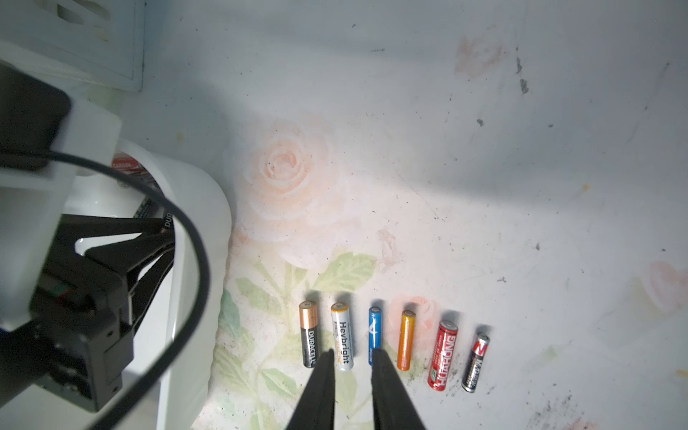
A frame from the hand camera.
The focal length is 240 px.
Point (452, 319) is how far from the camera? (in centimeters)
It's roughly 18.7 cm from the lens.
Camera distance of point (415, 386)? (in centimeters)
That's 19.9 cm.
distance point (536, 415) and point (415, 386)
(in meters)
Somewhere around 0.095 m.
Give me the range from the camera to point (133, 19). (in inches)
I'd say 7.0 in.
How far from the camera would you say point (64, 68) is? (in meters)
Somewhere near 0.163 m.
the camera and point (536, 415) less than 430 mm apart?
yes
